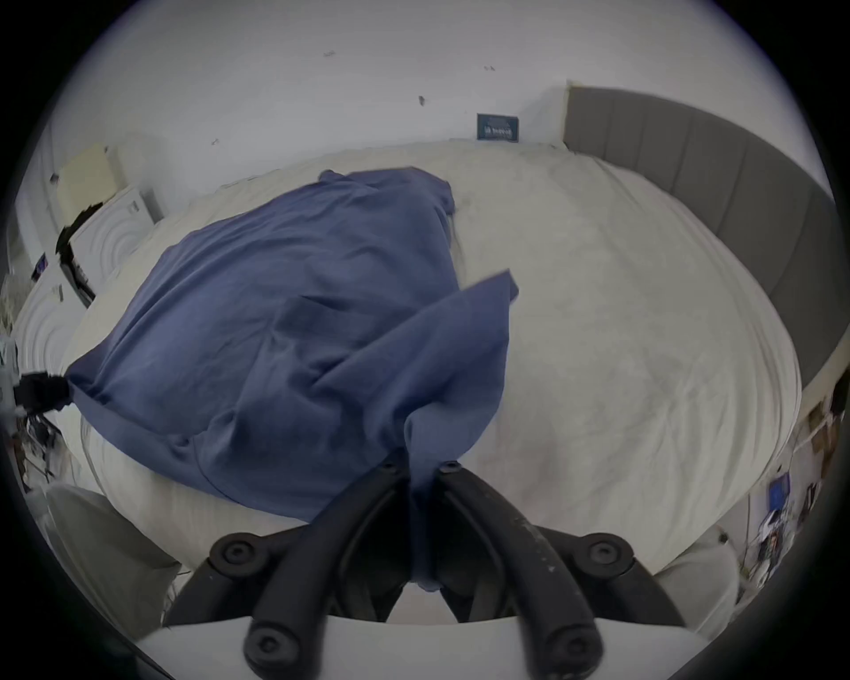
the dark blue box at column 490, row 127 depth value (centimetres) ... 76.9
